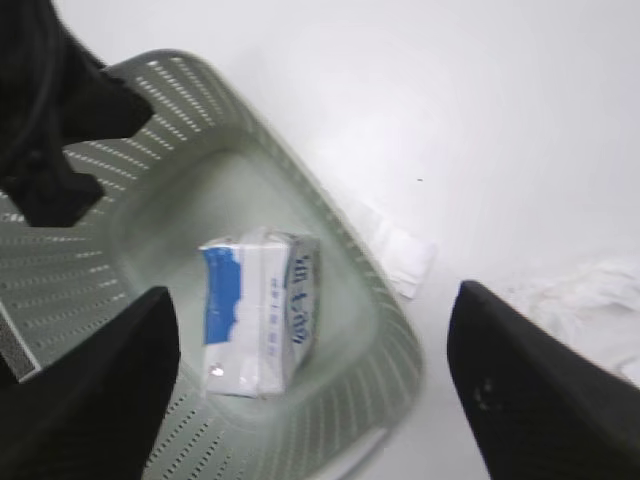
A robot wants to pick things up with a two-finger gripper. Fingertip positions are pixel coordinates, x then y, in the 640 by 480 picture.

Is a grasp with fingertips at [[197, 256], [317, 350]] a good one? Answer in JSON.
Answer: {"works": true}

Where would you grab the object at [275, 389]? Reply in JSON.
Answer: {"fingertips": [[199, 309], [323, 306]]}

